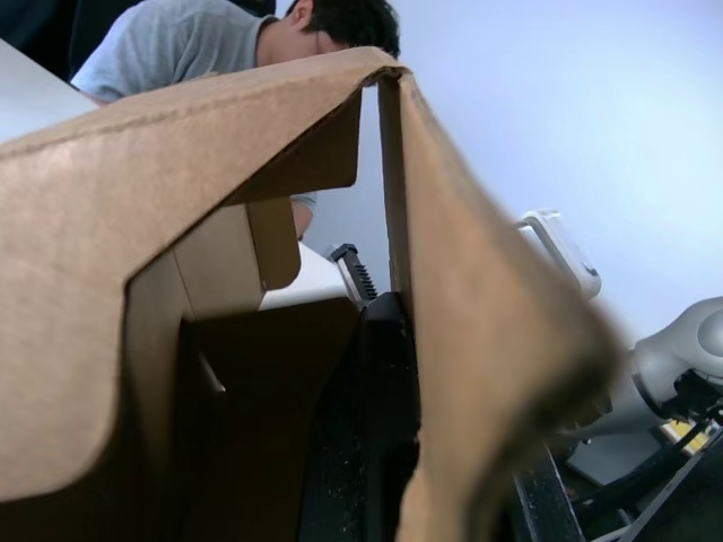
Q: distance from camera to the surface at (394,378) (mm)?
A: Around 69mm.
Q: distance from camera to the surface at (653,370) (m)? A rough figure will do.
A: Somewhere near 0.32m.
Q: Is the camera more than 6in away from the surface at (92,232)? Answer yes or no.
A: No.
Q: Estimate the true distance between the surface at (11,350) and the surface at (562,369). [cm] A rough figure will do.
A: Roughly 7cm.
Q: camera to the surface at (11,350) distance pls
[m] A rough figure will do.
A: Maybe 0.06m.
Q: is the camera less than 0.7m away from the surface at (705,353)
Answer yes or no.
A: Yes.
